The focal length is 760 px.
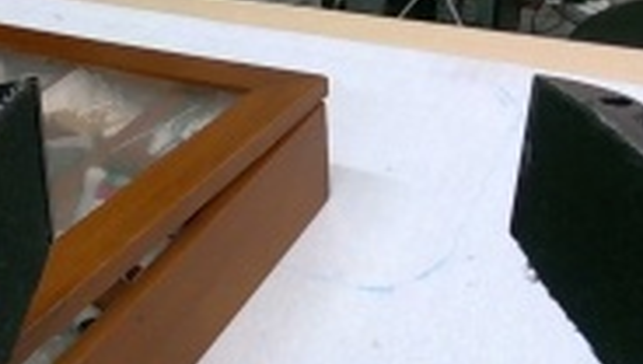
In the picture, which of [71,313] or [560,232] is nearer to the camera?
[560,232]

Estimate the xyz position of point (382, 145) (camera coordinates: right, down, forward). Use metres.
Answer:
(0.029, -0.018, 0.388)

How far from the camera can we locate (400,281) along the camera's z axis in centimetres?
30.9

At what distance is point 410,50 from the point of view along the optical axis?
469 mm

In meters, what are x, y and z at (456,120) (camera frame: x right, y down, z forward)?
(0.068, -0.032, 0.403)

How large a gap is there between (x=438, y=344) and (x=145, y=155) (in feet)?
0.434

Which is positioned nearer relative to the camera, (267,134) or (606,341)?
(606,341)

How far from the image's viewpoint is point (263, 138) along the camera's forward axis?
0.288 m

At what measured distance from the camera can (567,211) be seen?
0.344 ft

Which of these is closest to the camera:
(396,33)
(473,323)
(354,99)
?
(473,323)

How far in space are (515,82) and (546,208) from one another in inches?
13.17

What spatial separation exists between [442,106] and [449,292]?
0.139 m

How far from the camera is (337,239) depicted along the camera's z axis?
330 mm

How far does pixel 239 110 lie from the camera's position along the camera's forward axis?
0.995ft

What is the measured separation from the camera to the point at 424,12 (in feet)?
5.810

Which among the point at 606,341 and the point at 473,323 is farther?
the point at 473,323

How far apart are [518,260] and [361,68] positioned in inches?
7.12

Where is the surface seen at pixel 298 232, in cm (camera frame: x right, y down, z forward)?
(-1.1, 2.2, 33.1)

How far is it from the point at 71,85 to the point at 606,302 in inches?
11.86

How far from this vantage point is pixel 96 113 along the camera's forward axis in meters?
0.330

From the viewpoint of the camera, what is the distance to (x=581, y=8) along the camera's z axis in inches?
77.46

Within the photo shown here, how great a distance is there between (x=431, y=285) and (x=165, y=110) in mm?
132

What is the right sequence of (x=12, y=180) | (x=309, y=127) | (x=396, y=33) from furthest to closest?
(x=396, y=33) → (x=309, y=127) → (x=12, y=180)
